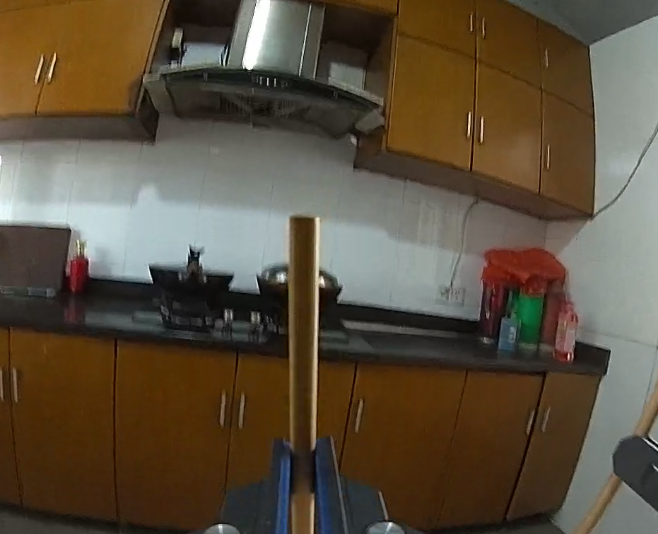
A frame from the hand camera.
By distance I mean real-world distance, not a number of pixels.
Based on this photo, what's the distance between the spot at pixel 399,46 and the spot at pixel 427,376?
~4.1 ft
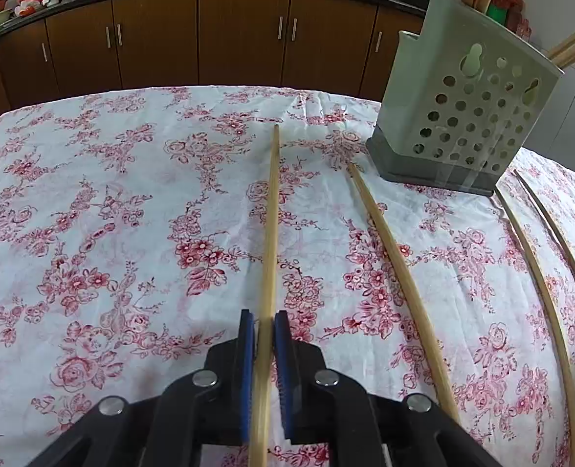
Based on this photo, what's the distance between the spot at pixel 279,251 and the spot at pixel 443,191?
~0.5 ft
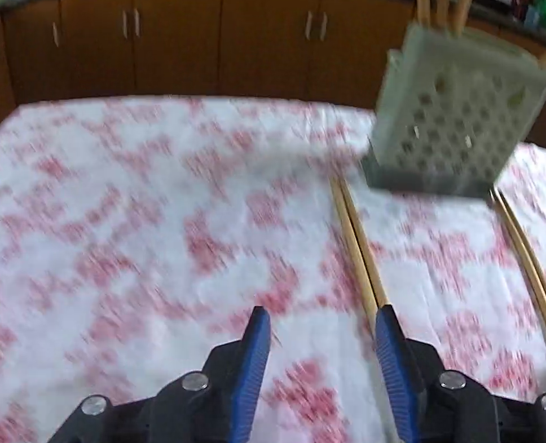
Based on this photo, what's the distance between the spot at pixel 307,267 and the spot at pixel 119,230?
~0.4 ft
